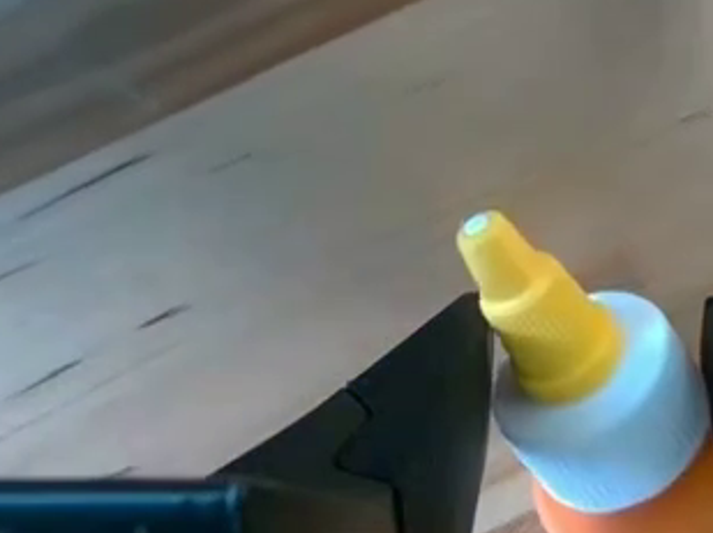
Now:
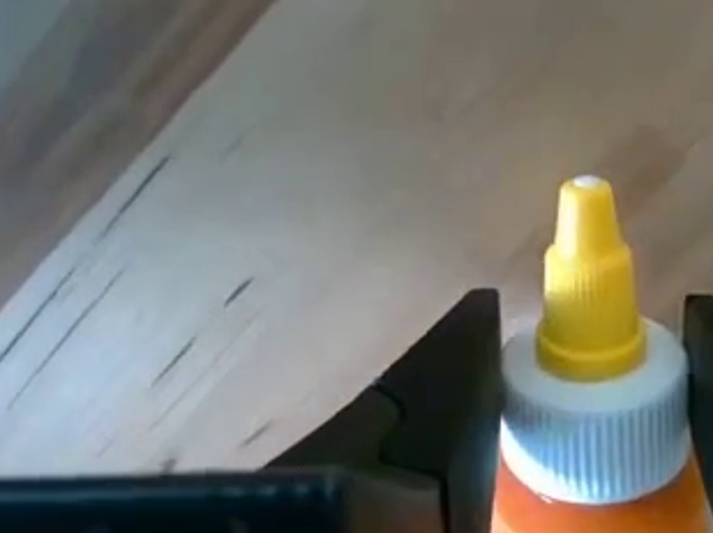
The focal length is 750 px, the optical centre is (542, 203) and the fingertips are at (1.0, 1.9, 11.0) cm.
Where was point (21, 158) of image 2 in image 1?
out of view
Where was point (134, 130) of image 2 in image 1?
[116, 117]
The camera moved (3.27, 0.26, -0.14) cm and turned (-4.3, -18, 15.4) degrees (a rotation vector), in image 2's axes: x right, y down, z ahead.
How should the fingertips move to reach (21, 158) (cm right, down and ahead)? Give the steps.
In image 1: out of view, so can't triangulate
Estimated depth: about 10.3 cm
Right of the camera = (x - centre x) * depth / focal length = (21 - 542) * 10.3 / 750 = -7.2 cm
Down from the camera = (y - centre y) * depth / focal length = (158 - 203) * 10.3 / 750 = -0.6 cm
From the fingertips = (right, down, depth) - fingertips = (-7.2, -0.6, 10.3) - (1.0, 1.9, 11.0) = (-8.2, -2.5, -0.7) cm
Would closing now pinch that exact spot? no
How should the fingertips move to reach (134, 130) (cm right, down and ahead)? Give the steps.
In image 1: (116, 117)
Lens distortion: small
Without the rotation = (116, 117) rotated by (4.3, 18, -15.4) degrees = (371, 148)
Parallax in x = 371 - 134 = 237 px
Pixels from centre = 371 - 542 = -171 px
Depth = (focal length * move right - pixels from centre * move ahead) / parallax = (750 * 3.27 - (-171) * (-0.14)) / 237 = (2452.5 - 23.94) / 237 = 2428.56 / 237 = 10.2 cm
Right of the camera = (x - centre x) * depth / focal length = (134 - 542) * 10.2 / 750 = -5.5 cm
Down from the camera = (y - centre y) * depth / focal length = (130 - 203) * 10.2 / 750 = -1.0 cm
From the fingertips = (right, down, depth) - fingertips = (-5.5, -1.0, 10.2) - (1.0, 1.9, 11.0) = (-6.5, -2.9, -0.8) cm
Would closing now pinch that exact spot? no
